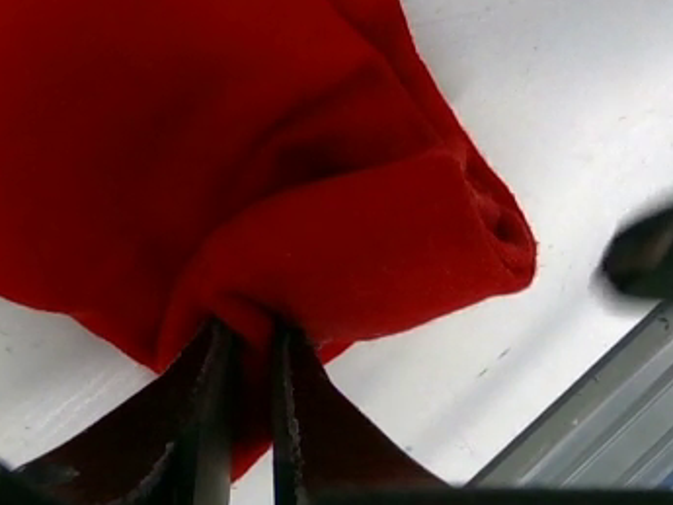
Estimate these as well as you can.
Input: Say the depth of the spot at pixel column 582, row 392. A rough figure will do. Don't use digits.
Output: Nine inches
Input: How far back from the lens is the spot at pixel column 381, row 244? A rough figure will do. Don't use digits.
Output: Five inches
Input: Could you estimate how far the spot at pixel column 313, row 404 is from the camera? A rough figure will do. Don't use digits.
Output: Four inches
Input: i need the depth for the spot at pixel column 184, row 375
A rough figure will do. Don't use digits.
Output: Four inches
